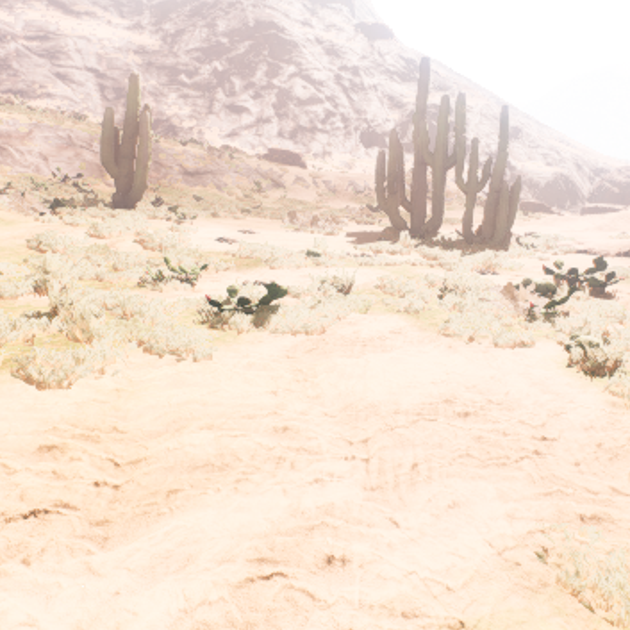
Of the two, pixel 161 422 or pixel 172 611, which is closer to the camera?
pixel 172 611

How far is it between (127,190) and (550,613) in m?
18.0

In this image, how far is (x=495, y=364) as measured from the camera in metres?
5.61

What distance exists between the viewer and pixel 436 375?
5.19 meters

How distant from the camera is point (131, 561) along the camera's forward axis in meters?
2.69

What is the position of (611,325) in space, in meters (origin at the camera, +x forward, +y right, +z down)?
(7.06, 3.84, 0.13)

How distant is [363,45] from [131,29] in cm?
2405

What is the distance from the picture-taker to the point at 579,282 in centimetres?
964

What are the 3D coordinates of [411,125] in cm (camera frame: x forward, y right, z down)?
(4736, 838, -1637)

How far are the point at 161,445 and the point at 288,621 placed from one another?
5.40 ft

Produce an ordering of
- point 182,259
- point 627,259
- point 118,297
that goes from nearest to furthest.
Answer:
1. point 118,297
2. point 182,259
3. point 627,259

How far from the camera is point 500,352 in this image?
6.02m

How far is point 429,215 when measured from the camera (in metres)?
26.0

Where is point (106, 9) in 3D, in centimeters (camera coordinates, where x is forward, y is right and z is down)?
(6200, -2242, -3330)

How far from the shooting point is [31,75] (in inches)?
1752

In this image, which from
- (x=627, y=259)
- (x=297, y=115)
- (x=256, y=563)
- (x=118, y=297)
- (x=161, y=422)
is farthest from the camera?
(x=297, y=115)

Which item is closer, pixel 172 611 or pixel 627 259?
pixel 172 611

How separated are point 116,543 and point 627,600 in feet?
7.38

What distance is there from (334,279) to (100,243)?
16.2 feet

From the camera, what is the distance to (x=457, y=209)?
28.7 m

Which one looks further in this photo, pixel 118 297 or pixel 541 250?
pixel 541 250

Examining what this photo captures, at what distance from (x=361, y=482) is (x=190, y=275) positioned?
6.22m

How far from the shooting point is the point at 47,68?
4606cm
